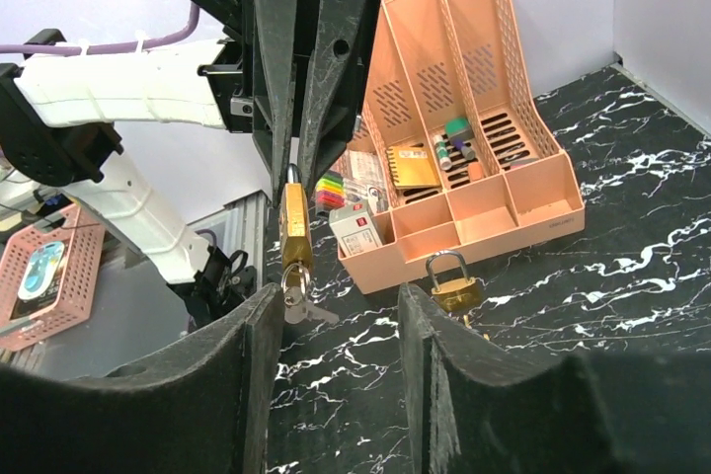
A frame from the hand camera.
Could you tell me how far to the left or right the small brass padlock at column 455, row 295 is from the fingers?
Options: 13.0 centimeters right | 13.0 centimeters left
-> 13.0 centimeters right
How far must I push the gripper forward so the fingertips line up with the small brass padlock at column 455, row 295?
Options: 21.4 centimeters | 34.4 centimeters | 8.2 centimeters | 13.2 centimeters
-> 21.4 centimeters
